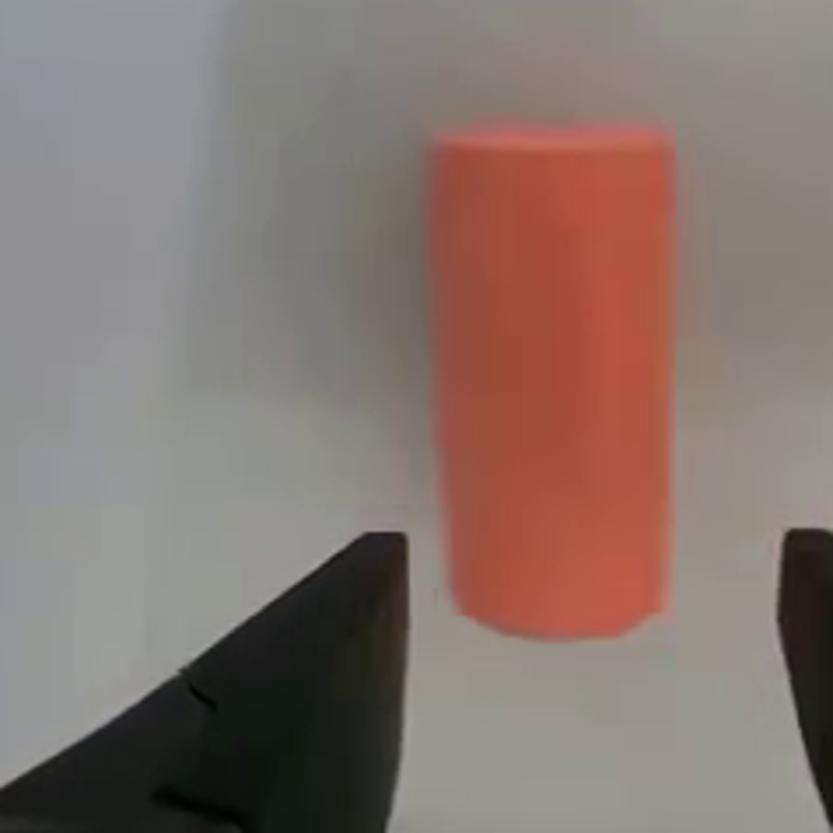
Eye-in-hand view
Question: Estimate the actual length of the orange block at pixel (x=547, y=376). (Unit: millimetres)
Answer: 58 mm.

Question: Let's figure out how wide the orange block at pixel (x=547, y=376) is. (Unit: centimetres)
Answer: 2.8 cm.

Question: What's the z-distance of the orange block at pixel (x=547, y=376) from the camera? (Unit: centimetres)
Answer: 12.6 cm.

